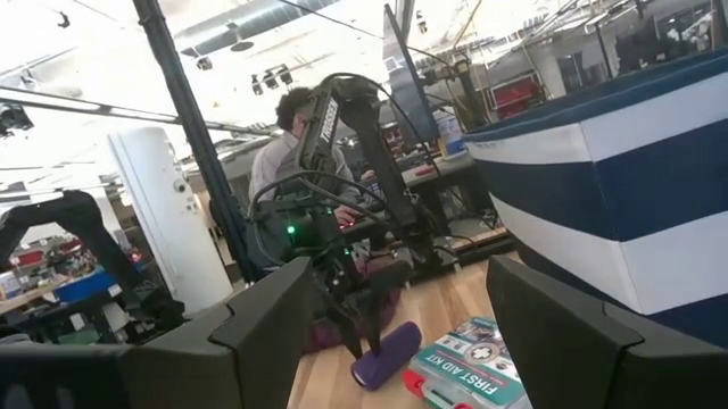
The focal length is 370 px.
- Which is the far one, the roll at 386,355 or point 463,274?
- Point 463,274
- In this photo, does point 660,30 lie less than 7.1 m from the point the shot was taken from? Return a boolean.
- True
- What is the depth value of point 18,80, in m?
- 3.508 m
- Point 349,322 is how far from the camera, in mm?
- 483 mm
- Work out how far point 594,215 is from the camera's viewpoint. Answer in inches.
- 11.0 in
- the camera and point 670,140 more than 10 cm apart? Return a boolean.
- True
